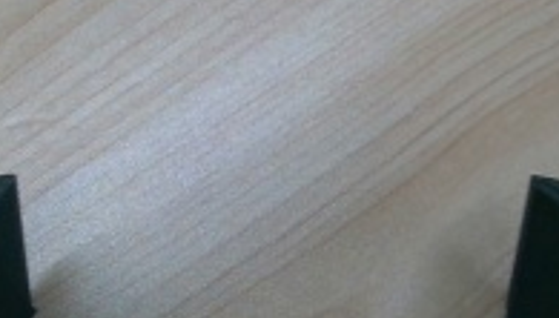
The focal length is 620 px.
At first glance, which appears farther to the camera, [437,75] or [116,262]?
[437,75]

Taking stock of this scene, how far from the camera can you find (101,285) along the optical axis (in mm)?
99

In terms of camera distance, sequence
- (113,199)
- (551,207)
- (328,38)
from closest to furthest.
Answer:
(551,207), (113,199), (328,38)

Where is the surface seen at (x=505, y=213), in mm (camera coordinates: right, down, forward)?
(39, 10, 112)

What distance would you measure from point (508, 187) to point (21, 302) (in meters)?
0.09

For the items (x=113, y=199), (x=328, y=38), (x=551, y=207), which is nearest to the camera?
(x=551, y=207)

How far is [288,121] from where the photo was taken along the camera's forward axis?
0.389 ft

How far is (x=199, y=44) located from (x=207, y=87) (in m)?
0.01

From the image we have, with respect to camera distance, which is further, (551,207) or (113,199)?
(113,199)

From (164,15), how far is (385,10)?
0.05 meters

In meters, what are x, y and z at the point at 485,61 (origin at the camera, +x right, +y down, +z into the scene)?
(0.040, -0.019, 0.130)

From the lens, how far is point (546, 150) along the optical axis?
0.12 meters

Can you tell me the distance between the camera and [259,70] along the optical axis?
0.407ft

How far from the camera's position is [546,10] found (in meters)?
0.14

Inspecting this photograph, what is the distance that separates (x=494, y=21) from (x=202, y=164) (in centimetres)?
6.9

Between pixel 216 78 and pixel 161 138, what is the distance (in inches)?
0.67

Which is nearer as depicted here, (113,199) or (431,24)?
(113,199)

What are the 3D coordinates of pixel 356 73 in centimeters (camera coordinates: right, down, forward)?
(1.5, -1.7, 12.6)

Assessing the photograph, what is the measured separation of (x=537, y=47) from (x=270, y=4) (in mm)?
55

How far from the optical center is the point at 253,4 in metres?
0.13

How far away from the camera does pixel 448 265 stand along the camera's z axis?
106 mm

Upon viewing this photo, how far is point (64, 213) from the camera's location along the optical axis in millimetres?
105

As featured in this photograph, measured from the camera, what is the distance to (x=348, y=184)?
113 mm
